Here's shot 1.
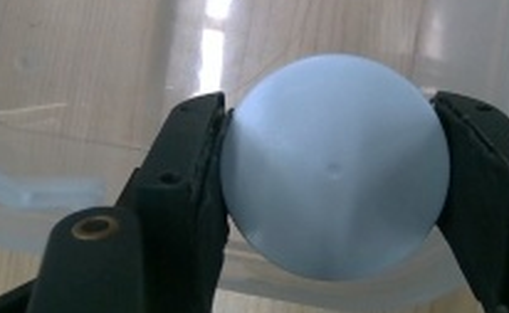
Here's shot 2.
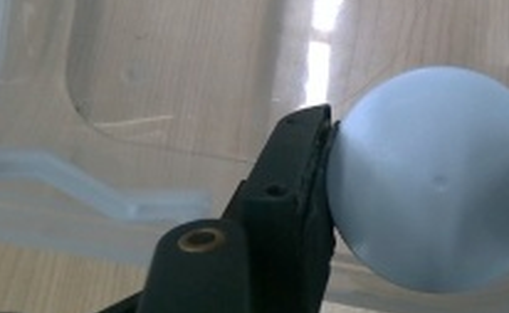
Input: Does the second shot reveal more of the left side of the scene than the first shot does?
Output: yes
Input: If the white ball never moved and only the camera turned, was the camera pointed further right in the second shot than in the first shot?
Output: no
